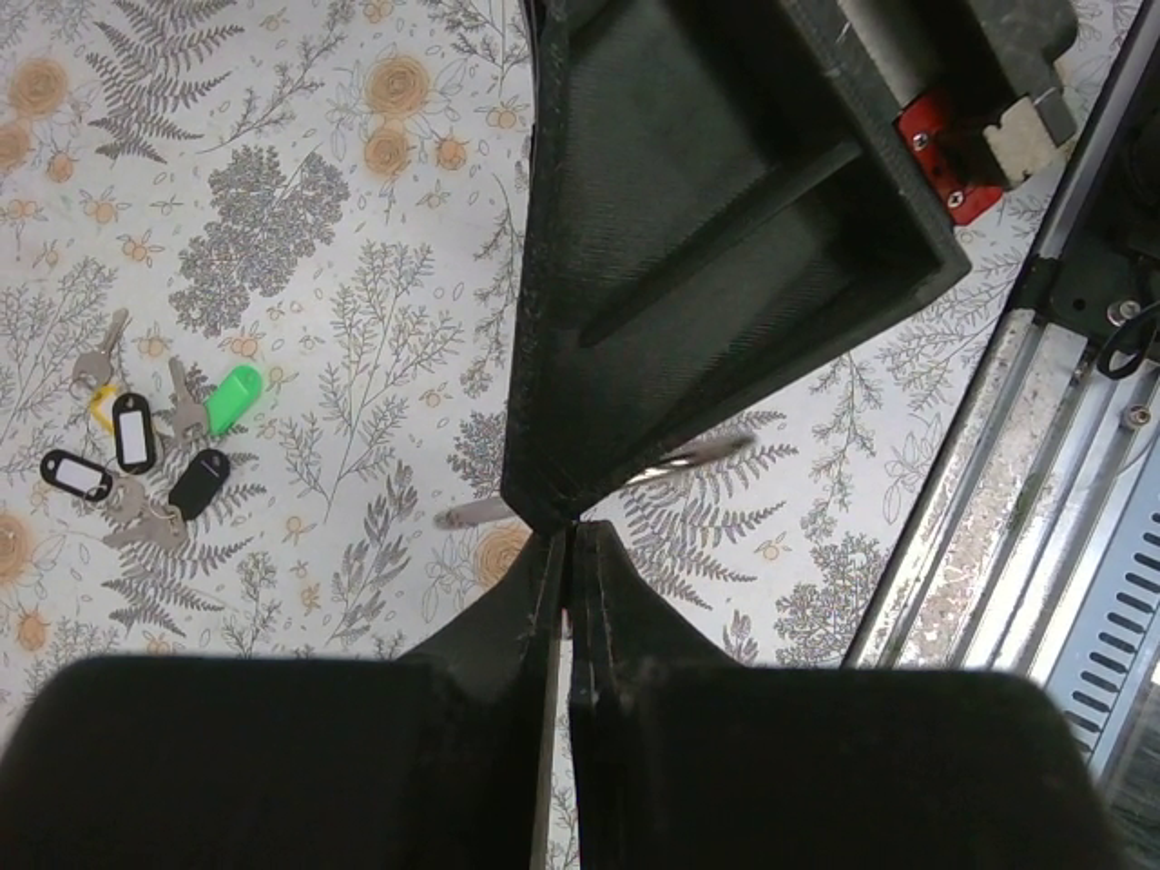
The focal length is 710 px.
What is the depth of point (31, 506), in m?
0.417
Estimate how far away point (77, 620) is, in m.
0.408
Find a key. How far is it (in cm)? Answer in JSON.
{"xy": [95, 363], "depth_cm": 42.0}
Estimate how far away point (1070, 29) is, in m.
0.085
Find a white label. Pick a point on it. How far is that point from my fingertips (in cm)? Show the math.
Where the fingertips would meet: pixel (566, 532), depth ≈ 14.9 cm
White label: pixel (131, 425), depth ≈ 40.8 cm
Ahead = object depth − fingertip depth = 40.8 − 14.9 = 25.9 cm
Right of the fingertips ≈ -26.1 cm
Down from the fingertips ≈ -3.0 cm
Distance = √(ahead² + right² + down²) = √(25.9² + (-26.1)² + (-3.0)²) = 36.9 cm
